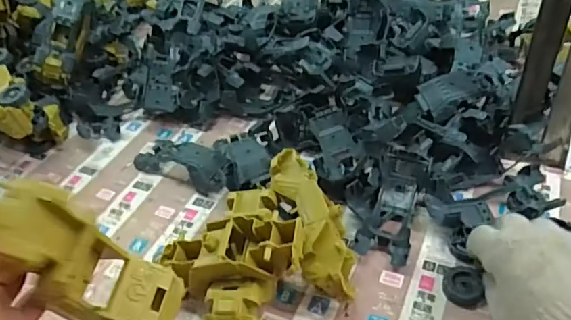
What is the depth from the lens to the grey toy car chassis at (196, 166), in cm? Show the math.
Edge pixels: (139, 153), (225, 185)
Actual span across the view ≈ 11.9 cm
Apparent span = sqrt((225 - 139)^2 + (185 - 153)^2) = 92 px
Focal length ≈ 500 px
Distance from the camera = focal length * actual span / apparent span = 500 * 11.9 / 92 = 64.7 cm
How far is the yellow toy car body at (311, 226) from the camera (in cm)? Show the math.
Edge pixels: (297, 152), (329, 296)
Actual span across the view ≈ 15.3 cm
Apparent span = sqrt((329 - 297)^2 + (296 - 152)^2) = 148 px
Distance from the camera = focal length * actual span / apparent span = 500 * 15.3 / 148 = 51.7 cm
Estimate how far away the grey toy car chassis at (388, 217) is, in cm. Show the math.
Edge pixels: (417, 156), (393, 267)
Actual span across the view ≈ 12.6 cm
Apparent span = sqrt((417 - 393)^2 + (267 - 156)^2) = 114 px
Distance from the camera = focal length * actual span / apparent span = 500 * 12.6 / 114 = 55.3 cm
